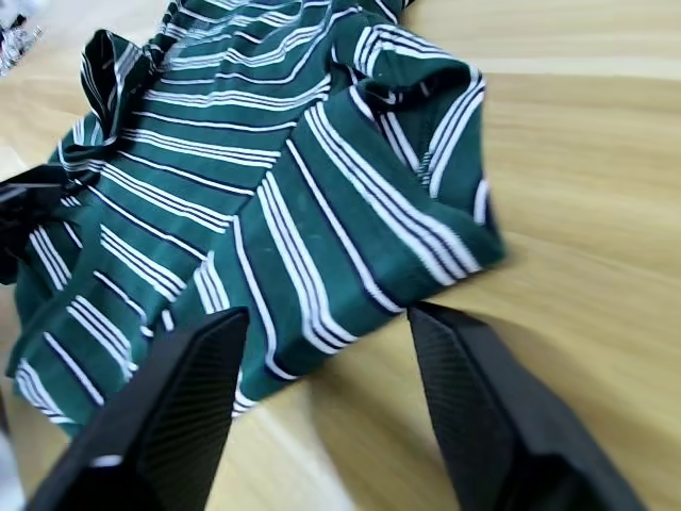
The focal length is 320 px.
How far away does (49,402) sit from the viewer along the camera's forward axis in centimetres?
17.6

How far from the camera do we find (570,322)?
3.59 inches

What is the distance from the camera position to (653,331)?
0.269ft

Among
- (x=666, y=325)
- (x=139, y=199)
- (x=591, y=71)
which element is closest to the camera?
(x=666, y=325)

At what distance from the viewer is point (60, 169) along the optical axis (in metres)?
0.270

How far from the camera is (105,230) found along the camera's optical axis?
22.2cm

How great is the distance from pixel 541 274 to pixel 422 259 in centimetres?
3.5

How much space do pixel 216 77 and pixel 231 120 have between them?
0.191ft

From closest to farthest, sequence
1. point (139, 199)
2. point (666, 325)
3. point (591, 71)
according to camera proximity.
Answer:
1. point (666, 325)
2. point (591, 71)
3. point (139, 199)

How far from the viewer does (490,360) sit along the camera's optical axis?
0.209 feet

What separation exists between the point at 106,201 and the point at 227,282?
164mm

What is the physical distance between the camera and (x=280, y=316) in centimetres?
12.7

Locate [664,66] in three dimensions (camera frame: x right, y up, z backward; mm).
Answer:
(105, 67, -100)

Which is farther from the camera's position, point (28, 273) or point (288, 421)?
point (28, 273)

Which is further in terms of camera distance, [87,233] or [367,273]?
[87,233]

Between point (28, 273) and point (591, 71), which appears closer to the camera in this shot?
point (591, 71)

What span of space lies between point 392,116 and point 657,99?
3.40 inches

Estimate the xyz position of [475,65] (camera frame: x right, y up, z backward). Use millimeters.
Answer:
(56, 87, -134)

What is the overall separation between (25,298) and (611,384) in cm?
31.6

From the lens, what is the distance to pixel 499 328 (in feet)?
0.323

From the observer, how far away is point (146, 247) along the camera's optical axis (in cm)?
19.2

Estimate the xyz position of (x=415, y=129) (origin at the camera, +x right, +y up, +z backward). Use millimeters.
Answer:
(31, 60, -134)
